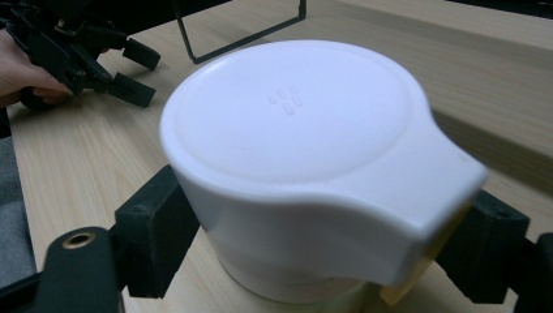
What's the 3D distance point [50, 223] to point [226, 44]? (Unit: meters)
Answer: Around 0.29 meters.
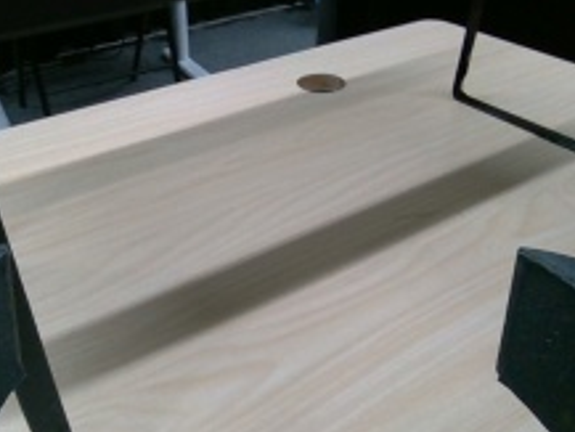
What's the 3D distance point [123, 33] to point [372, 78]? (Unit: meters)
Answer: Around 1.97 meters.
